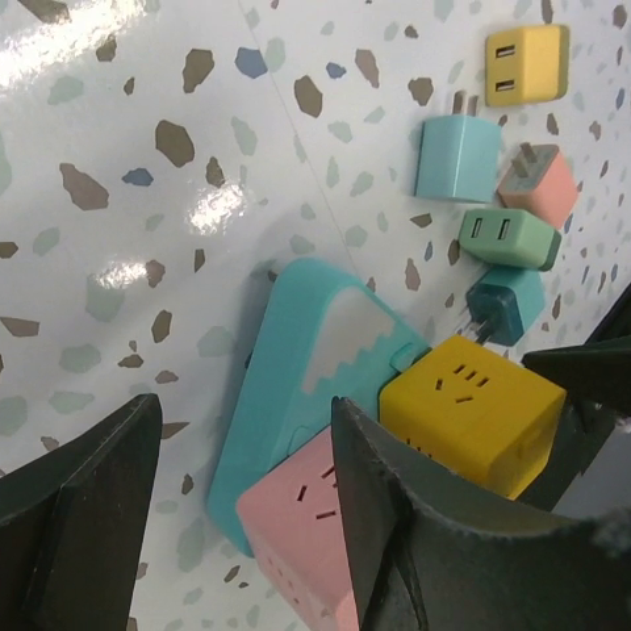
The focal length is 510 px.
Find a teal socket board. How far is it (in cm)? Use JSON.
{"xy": [304, 355], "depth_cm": 20.5}
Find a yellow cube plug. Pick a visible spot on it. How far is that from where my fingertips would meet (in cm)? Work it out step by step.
Where the fingertips would meet: pixel (244, 404), depth ≈ 14.8 cm
Yellow cube plug: pixel (475, 408), depth ≈ 22.3 cm
Forward = object depth − fingertip depth = 22.3 − 14.8 = 7.5 cm
Right of the fingertips ≈ 9.7 cm
Down from the fingertips ≈ 1.4 cm
Straight-line distance = √(forward² + right² + down²) = √(7.5² + 9.7² + 1.4²) = 12.3 cm
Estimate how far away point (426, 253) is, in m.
0.302
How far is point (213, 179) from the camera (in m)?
0.215
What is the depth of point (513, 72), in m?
0.286
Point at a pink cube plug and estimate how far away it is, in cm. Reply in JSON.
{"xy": [310, 526], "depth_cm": 19.1}
